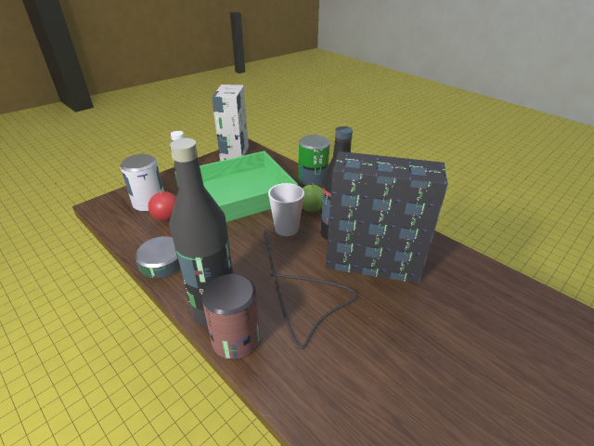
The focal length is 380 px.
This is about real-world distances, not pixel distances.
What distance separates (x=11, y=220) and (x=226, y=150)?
1479 mm

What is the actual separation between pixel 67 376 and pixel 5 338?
0.317 metres

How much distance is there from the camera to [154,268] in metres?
0.671

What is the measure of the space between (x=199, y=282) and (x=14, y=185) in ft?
7.023

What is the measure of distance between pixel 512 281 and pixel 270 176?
58.7 cm

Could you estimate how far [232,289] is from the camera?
20.69 inches

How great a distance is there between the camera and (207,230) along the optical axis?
499 mm

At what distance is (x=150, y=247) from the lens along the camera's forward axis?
2.316ft

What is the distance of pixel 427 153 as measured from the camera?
96.22 inches

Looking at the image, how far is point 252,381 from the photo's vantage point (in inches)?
21.09

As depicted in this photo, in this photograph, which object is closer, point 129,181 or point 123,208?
point 129,181

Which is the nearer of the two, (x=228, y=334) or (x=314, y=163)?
(x=228, y=334)

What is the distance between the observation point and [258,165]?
39.52 inches

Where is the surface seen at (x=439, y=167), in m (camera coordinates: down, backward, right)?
(-0.087, -0.595, 0.224)

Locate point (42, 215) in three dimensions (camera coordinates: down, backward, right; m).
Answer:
(-0.039, -1.895, -1.272)

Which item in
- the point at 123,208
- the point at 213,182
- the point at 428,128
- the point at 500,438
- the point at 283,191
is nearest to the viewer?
the point at 500,438

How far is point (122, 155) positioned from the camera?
7.860ft
